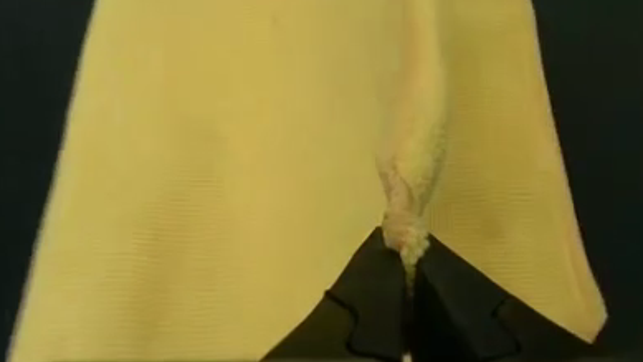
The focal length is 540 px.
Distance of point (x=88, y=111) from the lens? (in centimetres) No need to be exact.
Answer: 23 centimeters
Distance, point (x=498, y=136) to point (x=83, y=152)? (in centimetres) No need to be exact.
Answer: 17 centimeters
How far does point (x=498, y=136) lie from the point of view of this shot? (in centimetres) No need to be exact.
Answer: 21 centimeters
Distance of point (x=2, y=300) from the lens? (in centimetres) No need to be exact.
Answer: 20 centimeters
